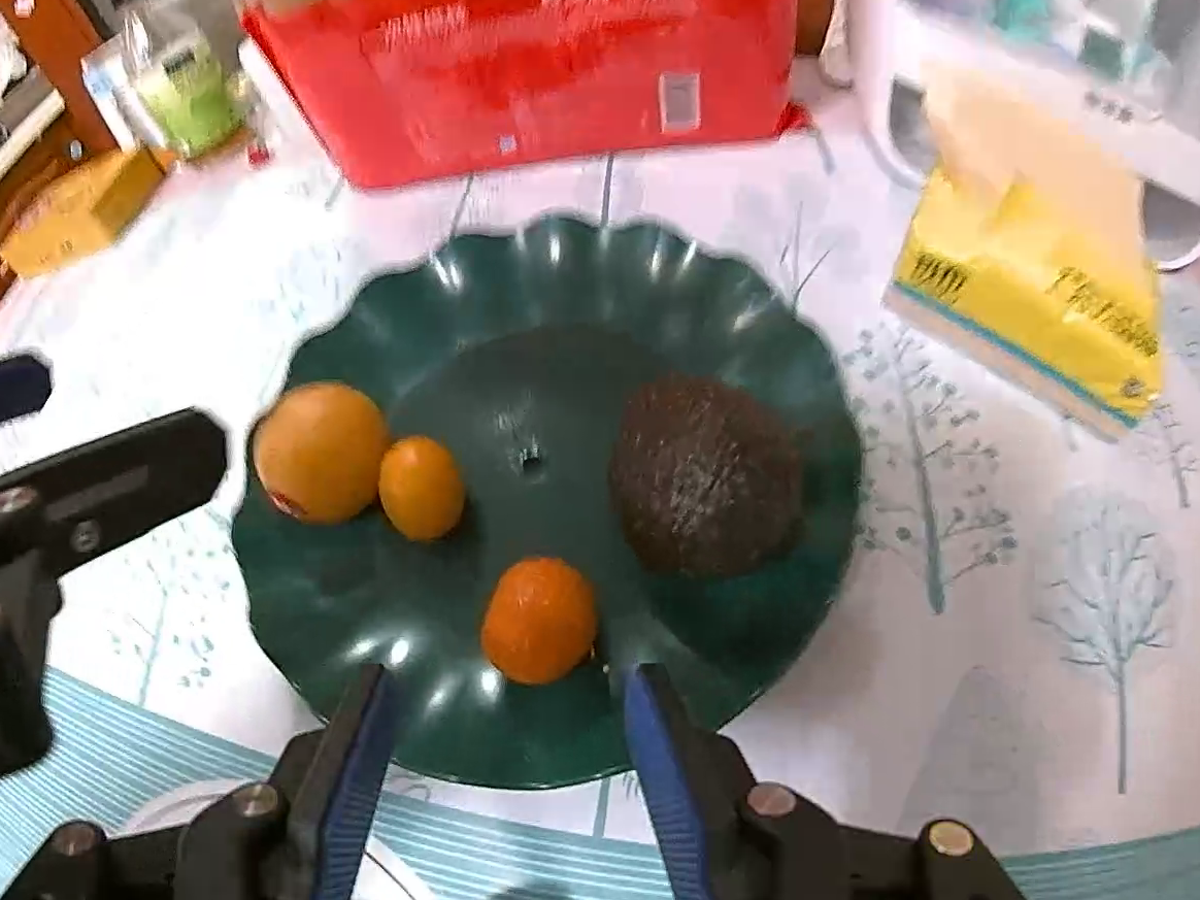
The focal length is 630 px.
(1) Is the 20 mm opening of the gripper too small for the small orange at 538,631?
Solution: yep
(2) To reach the green plate at 509,352, which vertical direction in the picture must the small orange at 538,631 travel?
Solution: up
(3) Relative to where the green plate at 509,352 is, is the small orange at 538,631 closer to the lens or farther from it?
Solution: closer
